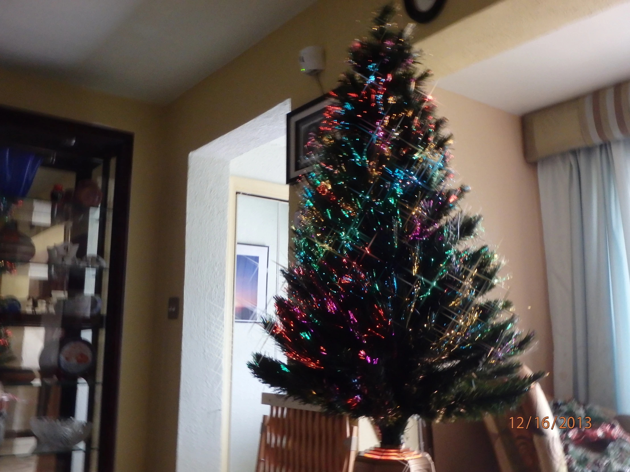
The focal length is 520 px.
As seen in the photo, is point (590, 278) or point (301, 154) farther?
point (590, 278)

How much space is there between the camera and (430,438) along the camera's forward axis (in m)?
1.64

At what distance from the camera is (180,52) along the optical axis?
84.7 inches

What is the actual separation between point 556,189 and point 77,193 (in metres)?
2.01

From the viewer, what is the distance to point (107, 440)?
1.91m

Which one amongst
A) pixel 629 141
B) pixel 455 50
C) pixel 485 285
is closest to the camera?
pixel 485 285

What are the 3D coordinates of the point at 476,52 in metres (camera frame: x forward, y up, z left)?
(1.47, 0.52, -0.46)

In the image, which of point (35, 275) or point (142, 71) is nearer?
point (35, 275)

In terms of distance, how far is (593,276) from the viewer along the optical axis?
2104mm

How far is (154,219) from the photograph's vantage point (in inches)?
101

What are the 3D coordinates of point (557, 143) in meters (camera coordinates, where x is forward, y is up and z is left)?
(2.19, 0.39, -1.03)

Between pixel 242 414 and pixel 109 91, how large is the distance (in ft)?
5.93

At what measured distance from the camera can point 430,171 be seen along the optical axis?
0.96 metres

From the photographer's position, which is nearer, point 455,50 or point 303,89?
point 455,50

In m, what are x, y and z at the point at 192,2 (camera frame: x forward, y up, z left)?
(1.82, 0.82, 0.43)

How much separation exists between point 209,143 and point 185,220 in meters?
0.37

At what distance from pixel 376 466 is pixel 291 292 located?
35 centimetres

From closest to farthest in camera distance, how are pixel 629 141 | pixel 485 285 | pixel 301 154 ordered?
pixel 485 285 → pixel 301 154 → pixel 629 141

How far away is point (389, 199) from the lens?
936 millimetres

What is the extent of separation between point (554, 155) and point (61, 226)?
207 cm

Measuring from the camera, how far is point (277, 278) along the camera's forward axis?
2.63 meters

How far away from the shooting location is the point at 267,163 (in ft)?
9.68

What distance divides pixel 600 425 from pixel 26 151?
2.26 m
